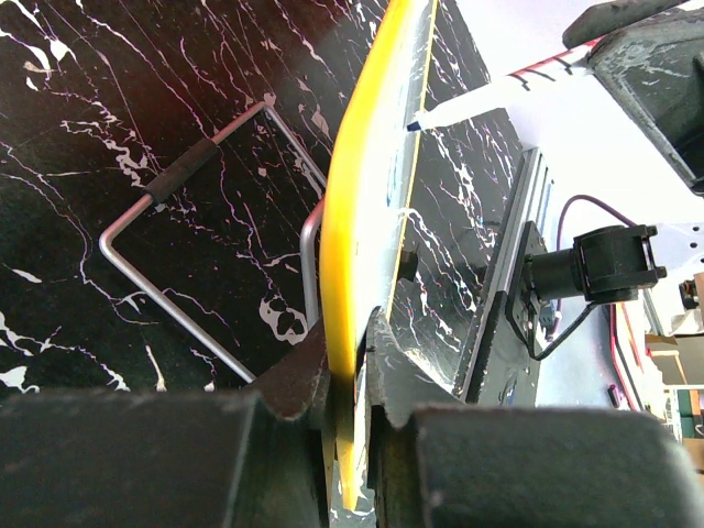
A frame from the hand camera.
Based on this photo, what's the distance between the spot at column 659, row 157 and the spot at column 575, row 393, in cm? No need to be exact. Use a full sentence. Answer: The estimated distance from the spot at column 575, row 393 to the spot at column 659, row 157 is 42 cm.
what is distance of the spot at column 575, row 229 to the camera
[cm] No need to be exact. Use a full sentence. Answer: From where the picture was taken, the spot at column 575, row 229 is about 84 cm away.
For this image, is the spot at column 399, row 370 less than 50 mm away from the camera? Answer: no
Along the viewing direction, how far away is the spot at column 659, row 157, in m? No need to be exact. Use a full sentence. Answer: Along the camera's viewing axis, the spot at column 659, row 157 is 0.72 m out.
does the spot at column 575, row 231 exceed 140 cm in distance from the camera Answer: no
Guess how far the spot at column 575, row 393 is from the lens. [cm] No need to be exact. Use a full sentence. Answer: The spot at column 575, row 393 is at a depth of 65 cm.
